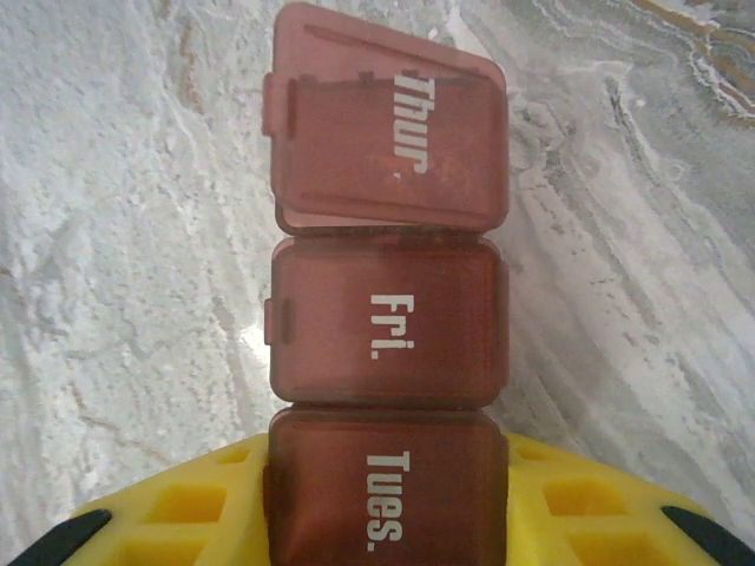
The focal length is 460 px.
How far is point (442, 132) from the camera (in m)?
0.074
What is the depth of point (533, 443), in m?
0.083
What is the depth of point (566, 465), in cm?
7.5
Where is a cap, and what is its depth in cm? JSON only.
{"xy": [386, 120], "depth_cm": 7.4}
